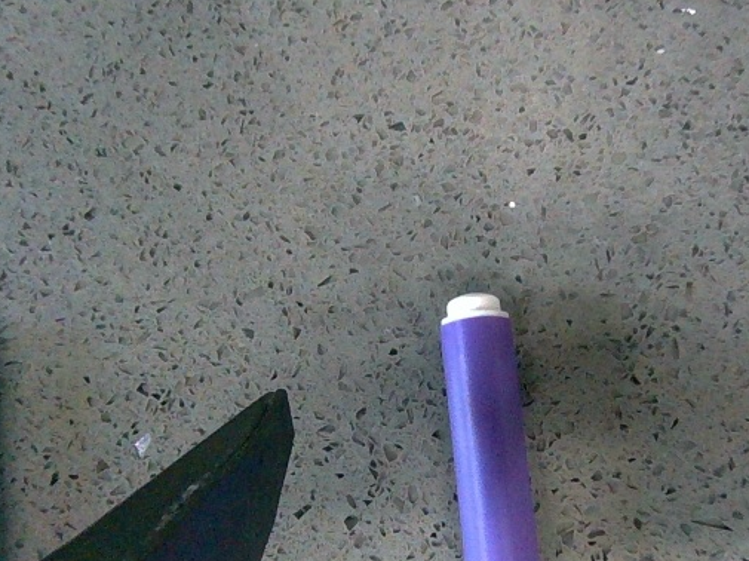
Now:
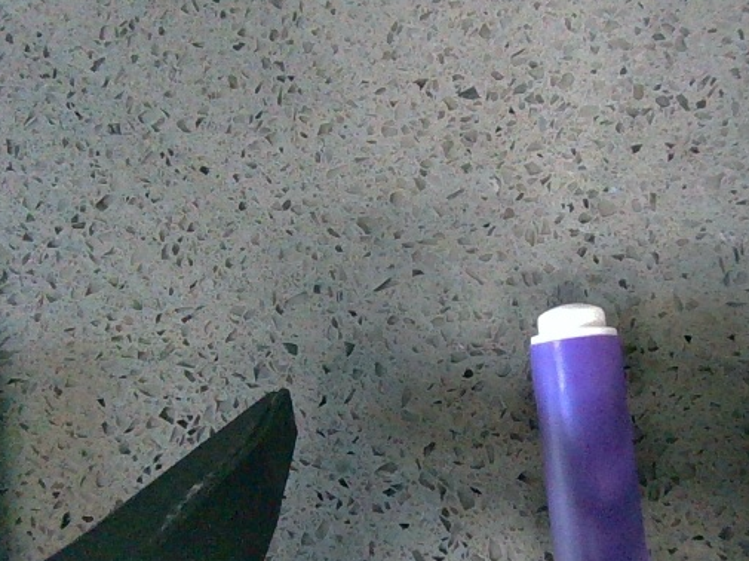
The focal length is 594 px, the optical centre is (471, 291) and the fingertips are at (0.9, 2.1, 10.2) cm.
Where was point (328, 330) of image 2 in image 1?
[279, 318]
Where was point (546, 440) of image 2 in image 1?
[452, 401]
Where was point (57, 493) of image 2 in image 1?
[47, 456]
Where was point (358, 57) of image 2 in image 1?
[307, 95]
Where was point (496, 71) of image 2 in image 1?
[419, 109]
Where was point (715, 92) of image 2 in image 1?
[594, 127]
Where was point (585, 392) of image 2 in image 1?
[483, 363]
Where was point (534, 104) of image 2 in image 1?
[450, 135]
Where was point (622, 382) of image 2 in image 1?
[514, 356]
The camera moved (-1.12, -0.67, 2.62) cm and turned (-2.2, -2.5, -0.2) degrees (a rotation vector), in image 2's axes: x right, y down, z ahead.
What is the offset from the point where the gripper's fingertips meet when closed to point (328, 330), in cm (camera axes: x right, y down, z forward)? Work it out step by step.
Match in image 1: (279, 318)
Lens distortion: small
Corrected for the turn = (279, 318) rotated by (2.2, 2.5, 0.2) degrees = (307, 294)
Shift in y = 294 − 330 = -36 px
Pixels from centre = 294 − 291 = 3 px
Depth = (focal length × move down − pixels from centre × move ahead) ÷ shift = (594 × (-0.67) − 3 × 2.62) ÷ (-36) = (-397.98 − 7.86) ÷ (-36) = -405.84 ÷ (-36) = 11.3 cm
Right of the camera = (x − centre x) × depth ÷ focal length = (328 − 471) × 11.3 ÷ 594 = -2.7 cm
Down from the camera = (y − centre y) × depth ÷ focal length = (330 − 291) × 11.3 ÷ 594 = 0.7 cm
Offset = (right, down, depth) − fingertips = (-2.7, 0.7, 11.3) − (0.9, 2.1, 10.2) = (-3.6, -1.4, 1.1) cm
Between the fingers? no
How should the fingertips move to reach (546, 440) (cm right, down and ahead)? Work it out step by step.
Match in image 1: (452, 401)
Lens distortion: small
Corrected for the turn = (452, 401) rotated by (2.2, 2.5, 0.2) degrees = (478, 377)
Shift in x = 478 − 546 = -68 px
Pixels from centre = 478 − 471 = 7 px
Depth = (focal length × move right − pixels from centre × move ahead) ÷ shift = (594 × (-1.12) − 7 × 2.62) ÷ (-68) = (-665.28 − 18.34) ÷ (-68) = -683.62 ÷ (-68) = 10.1 cm
Right of the camera = (x − centre x) × depth ÷ focal length = (546 − 471) × 10.1 ÷ 594 = 1.3 cm
Down from the camera = (y − centre y) × depth ÷ focal length = (440 − 291) × 10.1 ÷ 594 = 2.5 cm
Offset = (right, down, depth) − fingertips = (1.3, 2.5, 10.1) − (0.9, 2.1, 10.2) = (0.4, 0.4, -0.1) cm
Between the fingers? yes
